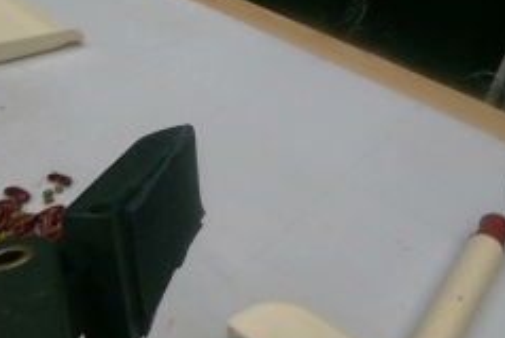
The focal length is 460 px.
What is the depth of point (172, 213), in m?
0.08
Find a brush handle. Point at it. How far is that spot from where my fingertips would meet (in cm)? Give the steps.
Where the fingertips would meet: pixel (356, 167), depth ≈ 11.2 cm
Brush handle: pixel (450, 311), depth ≈ 25.4 cm
Forward = object depth − fingertip depth = 25.4 − 11.2 = 14.2 cm
Right of the fingertips ≈ 6.4 cm
Down from the fingertips ≈ 8.8 cm
Total distance = √(forward² + right² + down²) = √(14.2² + 6.4² + 8.8²) = 17.9 cm
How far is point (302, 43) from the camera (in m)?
0.56
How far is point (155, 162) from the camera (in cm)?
8.0
